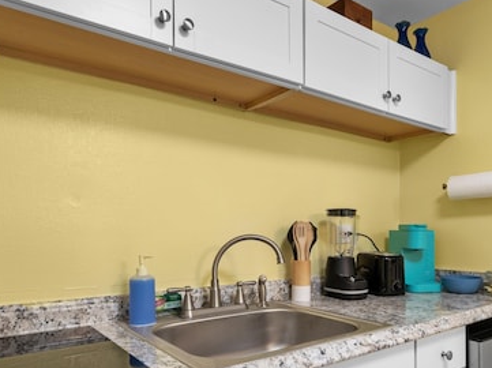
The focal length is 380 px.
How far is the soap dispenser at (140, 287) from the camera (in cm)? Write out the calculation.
Edge pixels: (142, 255), (142, 327)
True span: about 22.0 cm
Span in the image = 327 - 255 = 72 px
Distance from the camera = focal length * true span / span in the image = 380 * 22.0 / 72 = 116.1 cm
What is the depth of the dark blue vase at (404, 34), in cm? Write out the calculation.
Edge pixels: (404, 20), (407, 47)
True span: about 13.0 cm
Span in the image = sqrt((407 - 404)^2 + (47 - 20)^2) = 27 px
Distance from the camera = focal length * true span / span in the image = 380 * 13.0 / 27 = 183.0 cm
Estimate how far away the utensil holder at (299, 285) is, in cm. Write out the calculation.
Edge pixels: (300, 260), (301, 305)
True span: about 18.7 cm
Span in the image = sqrt((301 - 300)^2 + (305 - 260)^2) = 45 px
Distance from the camera = focal length * true span / span in the image = 380 * 18.7 / 45 = 157.9 cm
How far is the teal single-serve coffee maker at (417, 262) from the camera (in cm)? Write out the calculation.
Edge pixels: (414, 223), (414, 293)
True span: about 33.3 cm
Span in the image = 293 - 223 = 70 px
Distance from the camera = focal length * true span / span in the image = 380 * 33.3 / 70 = 180.8 cm
